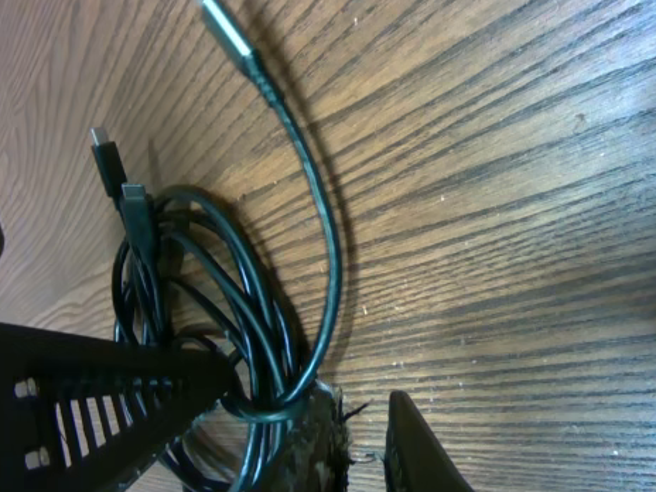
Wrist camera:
<question>How far back from the lens is the surface at [530, 291] (centimeters)? Number only.</question>
<answer>11.2</answer>
<question>I want to know how far the surface at [625, 101] is from the camera. [centimeters] Number only.</question>
<answer>9.0</answer>
<question>If you measured from the camera, would the surface at [446, 468] or the surface at [95, 250] be closer?</question>
<answer>surface at [446, 468]</answer>
<question>Camera-to-surface at [123, 464] range (centimeters)? Number only.</question>
<answer>14.4</answer>
<question>Distance of the surface at [328, 365] from the lens (centimeters)? Number only.</question>
<answer>17.1</answer>
<question>what is distance between the surface at [328, 365] and the surface at [625, 101]
[centimeters] Number only.</question>
<answer>12.6</answer>
<question>I want to know how far the surface at [372, 479] is from the camera. [centimeters] Number only.</question>
<answer>16.8</answer>
